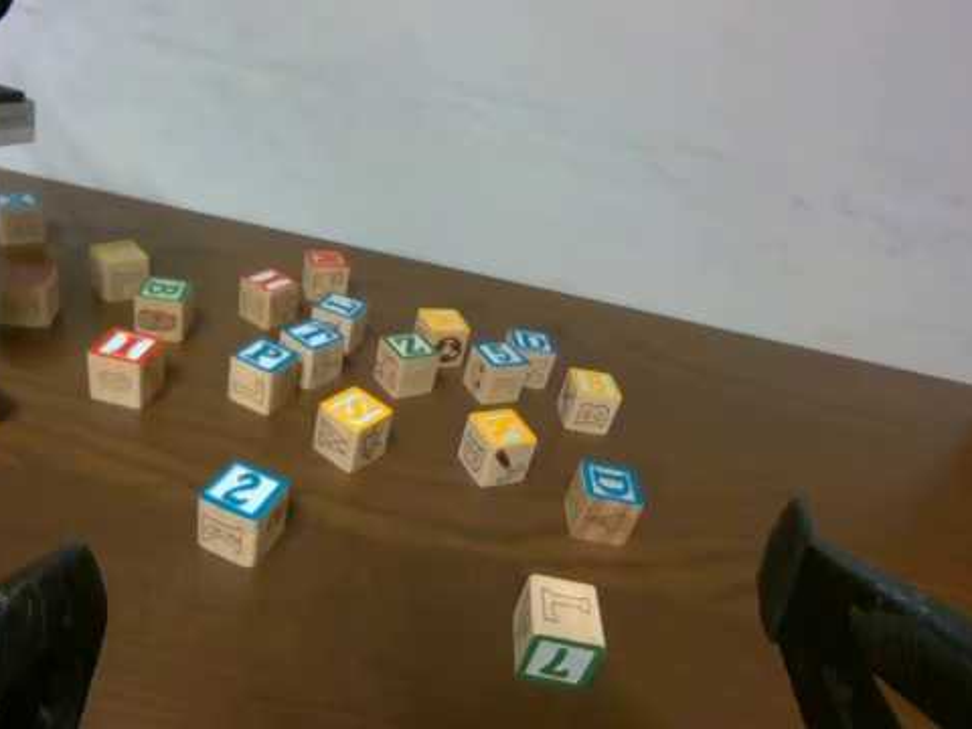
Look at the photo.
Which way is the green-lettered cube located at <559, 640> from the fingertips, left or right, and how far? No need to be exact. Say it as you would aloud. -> Right fifty-three millimetres
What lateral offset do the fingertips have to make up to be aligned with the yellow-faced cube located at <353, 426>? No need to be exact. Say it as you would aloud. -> Left thirty-nine millimetres
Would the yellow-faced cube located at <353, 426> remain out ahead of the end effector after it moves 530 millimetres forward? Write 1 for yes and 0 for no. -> 0
